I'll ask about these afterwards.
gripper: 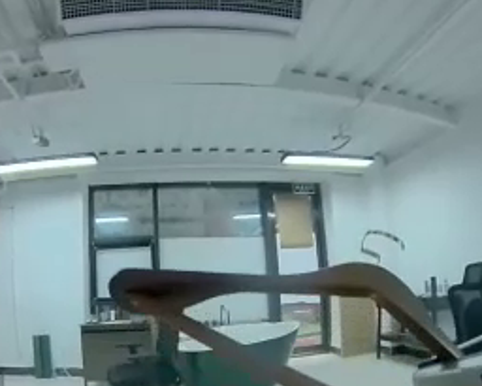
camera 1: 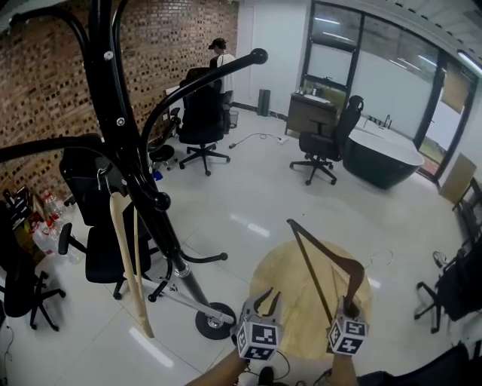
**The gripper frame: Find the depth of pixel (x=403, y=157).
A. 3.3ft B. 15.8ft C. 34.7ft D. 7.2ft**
B

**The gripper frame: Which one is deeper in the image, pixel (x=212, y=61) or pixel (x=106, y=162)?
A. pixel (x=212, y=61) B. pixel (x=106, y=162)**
B

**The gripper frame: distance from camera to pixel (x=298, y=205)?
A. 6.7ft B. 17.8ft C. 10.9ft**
B

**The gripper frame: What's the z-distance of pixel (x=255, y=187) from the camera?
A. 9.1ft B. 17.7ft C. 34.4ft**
B

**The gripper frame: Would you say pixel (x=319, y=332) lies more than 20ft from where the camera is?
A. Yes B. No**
B

